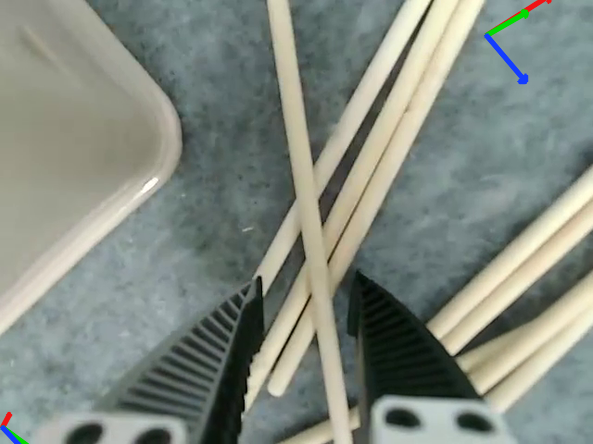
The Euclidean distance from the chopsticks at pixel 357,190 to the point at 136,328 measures 86 mm.
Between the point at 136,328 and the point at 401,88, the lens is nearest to the point at 401,88.
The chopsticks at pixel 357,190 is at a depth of 119 mm.
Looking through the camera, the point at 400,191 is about 122 mm away.
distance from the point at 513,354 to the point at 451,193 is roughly 51 mm
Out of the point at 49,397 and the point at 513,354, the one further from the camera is the point at 49,397.
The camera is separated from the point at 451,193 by 121 mm.
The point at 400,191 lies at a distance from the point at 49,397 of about 141 mm.
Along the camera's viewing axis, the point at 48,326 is 140 mm out.
